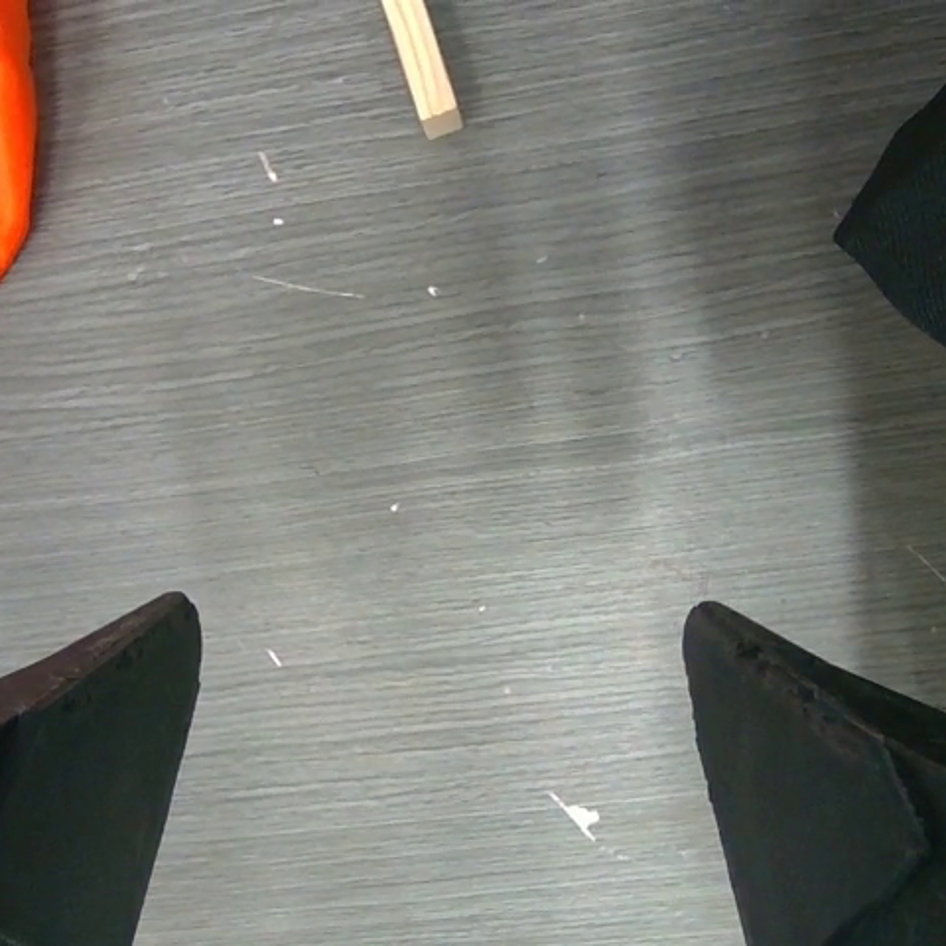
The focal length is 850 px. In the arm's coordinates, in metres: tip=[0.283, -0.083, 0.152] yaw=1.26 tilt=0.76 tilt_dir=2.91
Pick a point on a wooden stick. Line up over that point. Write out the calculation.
Wooden stick: pixel (422, 69)
Spot straight below the gripper: (476, 482)
Gap right in the image ~ -0.014 m
Gap up in the image ~ 0.126 m
Image right, in the arm's axes = (cos(yaw), sin(yaw)) = (cos(1.26), sin(1.26)) = (0.306, 0.952)
Image up, in the arm's axes = (-sin(yaw), cos(yaw)) = (-0.952, 0.306)
Move = gap right * image right + gap up * image up = -0.014 * (0.306, 0.952) + 0.126 * (-0.952, 0.306) = (-0.124, 0.025) m
Goal = tip + move = (0.283, -0.083) + (-0.124, 0.025) = (0.159, -0.058) m
Length of the move = sqrt((-0.124)**2 + 0.025**2) = 0.126 m
Lined up before the move (within 0.02 m)? 0.126 >= 0.02, so no
